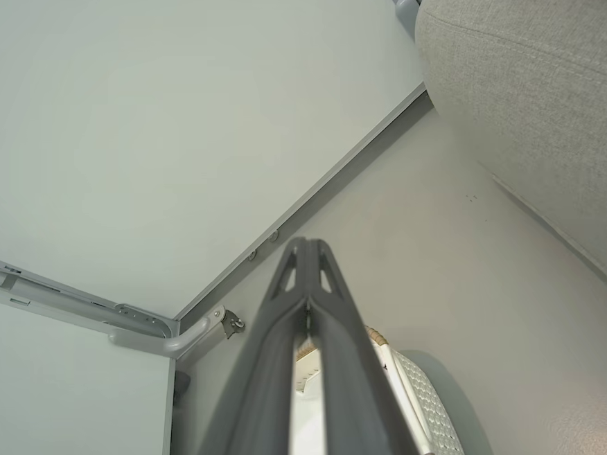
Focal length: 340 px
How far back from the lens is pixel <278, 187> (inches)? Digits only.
30.6
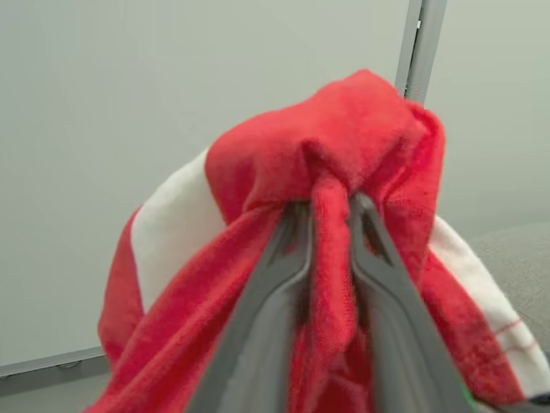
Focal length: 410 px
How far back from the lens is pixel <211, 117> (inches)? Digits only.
24.6
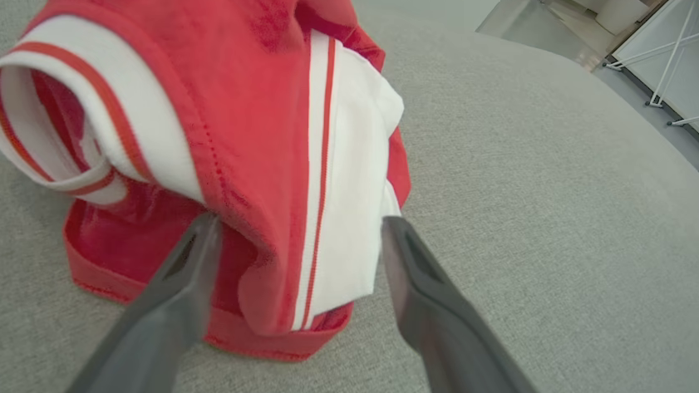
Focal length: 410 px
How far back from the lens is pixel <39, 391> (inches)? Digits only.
4.7
